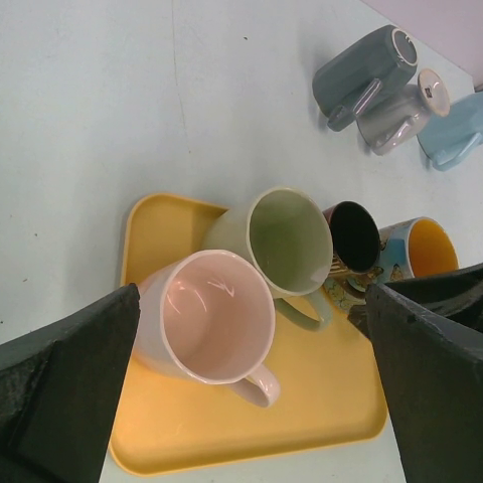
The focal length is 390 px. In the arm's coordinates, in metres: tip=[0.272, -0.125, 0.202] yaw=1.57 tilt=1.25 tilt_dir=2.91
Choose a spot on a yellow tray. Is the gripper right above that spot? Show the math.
Yellow tray: at (175, 425)
Where the gripper would land: (155, 318)
Error right in the image ≈ 0.055 m
Error up in the image ≈ -0.071 m
Image right, in the arm's axes = (cos(yaw), sin(yaw)) = (cos(1.57), sin(1.57)) = (0.001, 1.000)
Image up, in the arm's axes = (-sin(yaw), cos(yaw)) = (-1.000, 0.001)
Move = error right × image right + error up × image up = 0.055 × (0.001, 1.000) + (-0.071) × (-1.000, 0.001) = (0.071, 0.055) m
Goal = tip + move = (0.272, -0.125) + (0.071, 0.055) = (0.343, -0.070) m
Length of the move = √(0.071² + 0.055²) = 0.090 m
Lined up (within 0.02 m)? 0.090 ≥ 0.02, so no
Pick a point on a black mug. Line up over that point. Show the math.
Black mug: at (378, 64)
Where the gripper would land: (155, 318)
Error right in the image ≈ 0.239 m
Error up in the image ≈ 0.296 m
Image right, in the arm's axes = (cos(yaw), sin(yaw)) = (cos(1.57), sin(1.57)) = (0.001, 1.000)
Image up, in the arm's axes = (-sin(yaw), cos(yaw)) = (-1.000, 0.001)
Move = error right × image right + error up × image up = 0.239 × (0.001, 1.000) + 0.296 × (-1.000, 0.001) = (-0.296, 0.239) m
Goal = tip + move = (0.272, -0.125) + (-0.296, 0.239) = (-0.024, 0.114) m
Length of the move = √((-0.296)² + 0.239²) = 0.380 m
Lined up to begin with (within 0.02 m)? 0.380 ≥ 0.02, so no
